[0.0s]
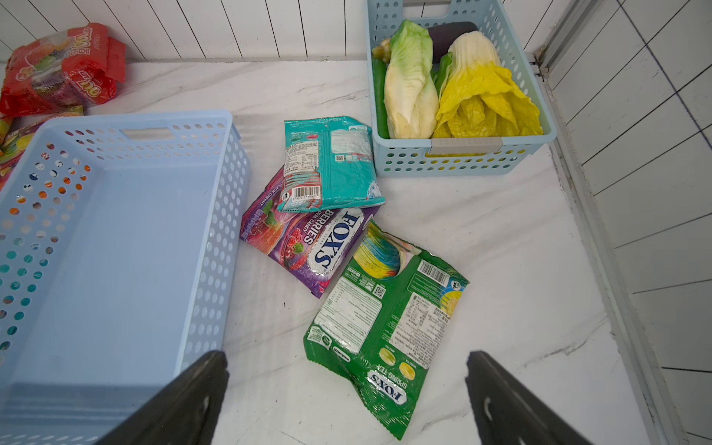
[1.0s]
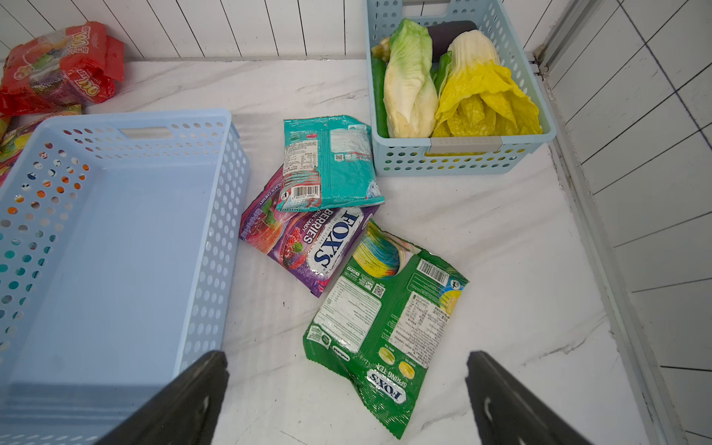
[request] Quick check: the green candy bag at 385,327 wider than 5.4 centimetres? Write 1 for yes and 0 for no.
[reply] 1
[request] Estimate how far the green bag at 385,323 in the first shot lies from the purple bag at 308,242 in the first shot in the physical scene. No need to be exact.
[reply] Approximately 13 centimetres
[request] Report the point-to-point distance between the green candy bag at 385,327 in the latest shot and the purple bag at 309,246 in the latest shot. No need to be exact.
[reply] Approximately 12 centimetres
